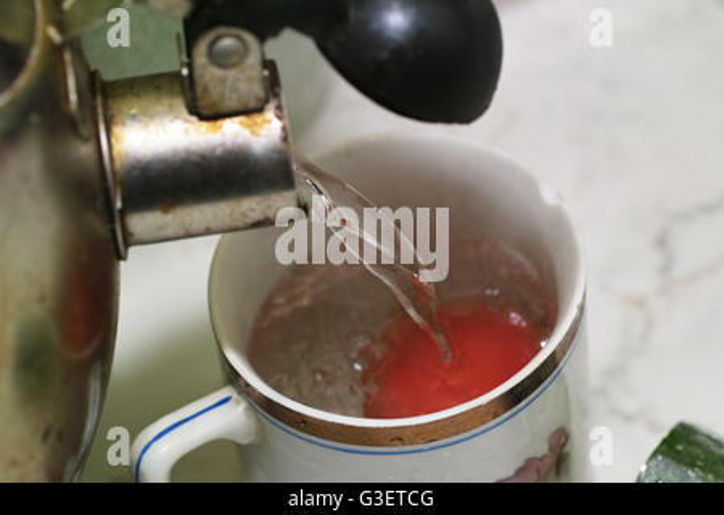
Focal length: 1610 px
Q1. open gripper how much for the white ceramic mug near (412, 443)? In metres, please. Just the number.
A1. 0.078

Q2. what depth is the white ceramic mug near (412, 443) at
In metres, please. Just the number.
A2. 0.338

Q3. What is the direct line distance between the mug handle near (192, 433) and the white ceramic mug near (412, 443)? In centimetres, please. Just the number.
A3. 5.0

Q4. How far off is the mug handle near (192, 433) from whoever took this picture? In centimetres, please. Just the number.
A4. 35.2

